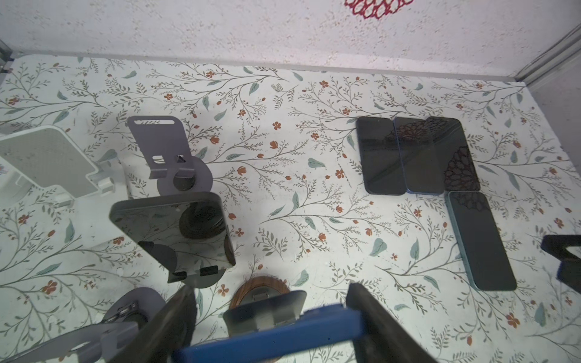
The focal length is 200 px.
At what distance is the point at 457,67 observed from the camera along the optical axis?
49.6 cm

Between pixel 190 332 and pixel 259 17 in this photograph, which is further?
pixel 259 17

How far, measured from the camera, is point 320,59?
18.26 inches

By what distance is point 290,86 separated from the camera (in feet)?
1.36

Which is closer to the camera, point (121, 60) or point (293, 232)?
point (293, 232)

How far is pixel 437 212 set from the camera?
0.34 metres

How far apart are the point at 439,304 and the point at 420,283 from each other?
3.3cm

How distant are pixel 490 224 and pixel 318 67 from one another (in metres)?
0.42

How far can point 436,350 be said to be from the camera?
0.27m

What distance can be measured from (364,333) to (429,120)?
0.45 m

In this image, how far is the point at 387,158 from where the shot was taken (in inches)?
14.25

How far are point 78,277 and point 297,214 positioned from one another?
30.9 cm

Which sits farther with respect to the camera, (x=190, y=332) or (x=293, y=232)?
(x=293, y=232)

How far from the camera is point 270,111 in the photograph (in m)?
0.39

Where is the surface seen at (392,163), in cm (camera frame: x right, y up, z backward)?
(20.5, 2.8, -36.0)

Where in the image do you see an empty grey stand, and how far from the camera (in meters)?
[163,144], 0.252 meters

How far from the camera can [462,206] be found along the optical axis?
1.105 ft

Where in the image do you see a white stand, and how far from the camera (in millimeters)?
(47, 163), 232 millimeters

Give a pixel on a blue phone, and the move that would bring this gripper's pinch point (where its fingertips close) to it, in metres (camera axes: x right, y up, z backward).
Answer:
(270, 332), offset (-0.002, 0.002, 0.027)

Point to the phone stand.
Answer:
[267, 306]

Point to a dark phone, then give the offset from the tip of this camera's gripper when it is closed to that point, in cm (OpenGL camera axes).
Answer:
(173, 232), offset (-8.3, 1.1, -6.8)

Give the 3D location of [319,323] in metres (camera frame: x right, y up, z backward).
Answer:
(0.015, -0.047, -0.071)
